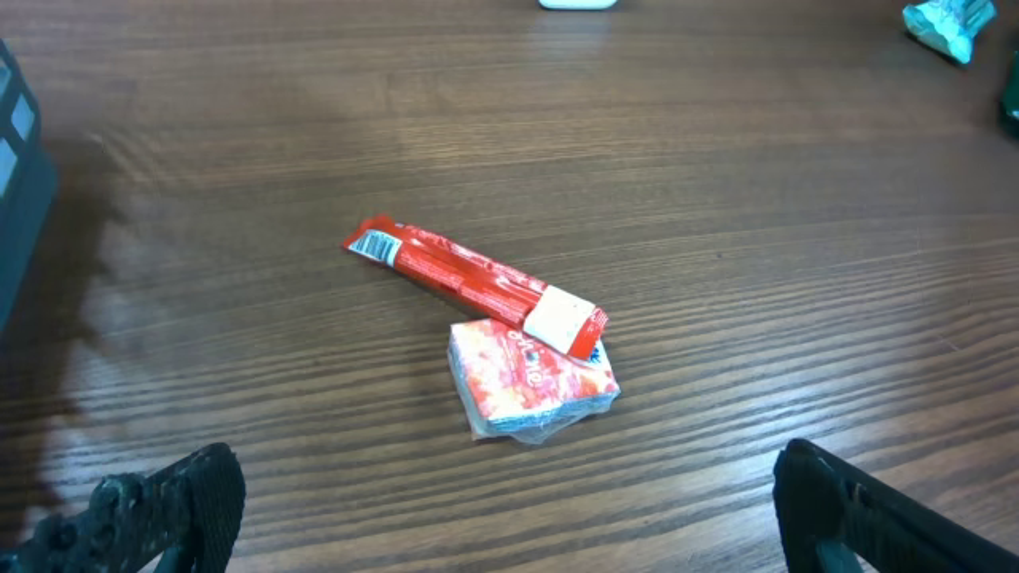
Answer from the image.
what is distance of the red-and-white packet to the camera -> 252 mm
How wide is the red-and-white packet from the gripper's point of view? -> 25 mm
